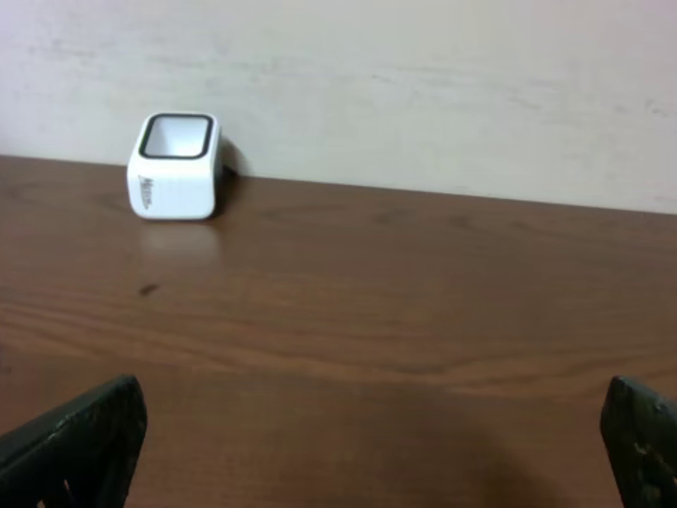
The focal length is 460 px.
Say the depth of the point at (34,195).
55.4 centimeters.
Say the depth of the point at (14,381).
31.5 centimeters.
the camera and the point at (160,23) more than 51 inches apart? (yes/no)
No.
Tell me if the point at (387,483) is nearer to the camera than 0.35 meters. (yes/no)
Yes.
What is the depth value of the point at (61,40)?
57.2 centimeters.
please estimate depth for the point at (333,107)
56.9 centimeters.
